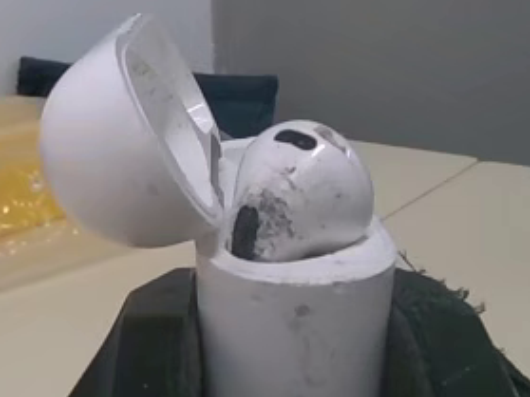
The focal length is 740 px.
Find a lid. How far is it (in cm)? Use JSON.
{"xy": [132, 151], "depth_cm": 6.8}
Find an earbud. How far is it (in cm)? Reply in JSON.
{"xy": [304, 192], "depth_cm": 7.1}
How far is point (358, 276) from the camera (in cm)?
7.1
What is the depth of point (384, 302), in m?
0.074
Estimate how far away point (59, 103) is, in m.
0.072
